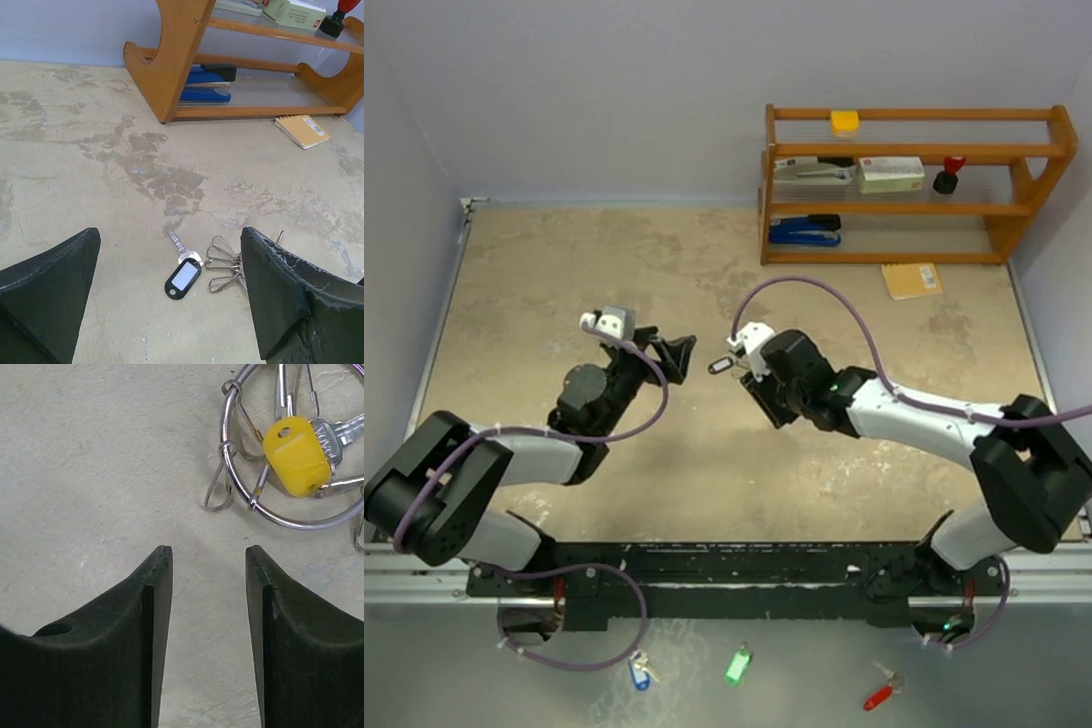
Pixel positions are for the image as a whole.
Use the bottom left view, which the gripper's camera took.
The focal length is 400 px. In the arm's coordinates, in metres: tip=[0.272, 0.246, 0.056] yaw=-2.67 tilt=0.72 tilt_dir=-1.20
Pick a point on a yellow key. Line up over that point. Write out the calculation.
Yellow key: at (297, 455)
Where the gripper would land: (201, 526)
Offset right in the picture ~ 0.040 m
Offset up in the picture ~ 0.035 m
Picture right, in the arm's axes = (cos(yaw), sin(yaw)) = (cos(-2.67), sin(-2.67)) = (-0.891, -0.454)
Picture up, in the arm's axes = (-sin(yaw), cos(yaw)) = (0.454, -0.891)
Move = offset right * picture right + offset up * picture up = 0.040 * (-0.891, -0.454) + 0.035 * (0.454, -0.891) = (-0.020, -0.049) m
Goal = tip + move = (0.272, 0.246) + (-0.020, -0.049) = (0.252, 0.197) m
Length of the move = sqrt((-0.020)**2 + (-0.049)**2) = 0.053 m
Lined up before the move (within 0.02 m)? 0.053 >= 0.02, so no
